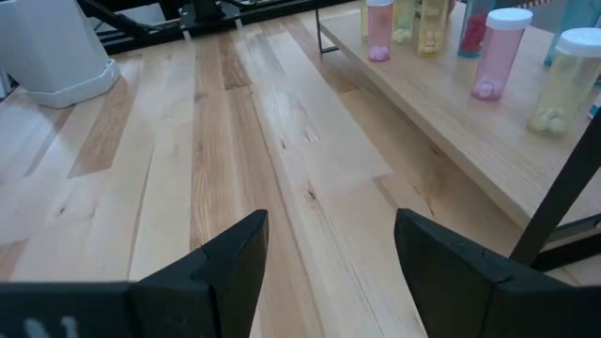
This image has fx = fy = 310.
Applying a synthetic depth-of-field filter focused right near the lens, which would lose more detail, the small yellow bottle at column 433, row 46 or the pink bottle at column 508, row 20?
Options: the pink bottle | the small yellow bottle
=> the small yellow bottle
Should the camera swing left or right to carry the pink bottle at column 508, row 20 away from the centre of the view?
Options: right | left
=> left
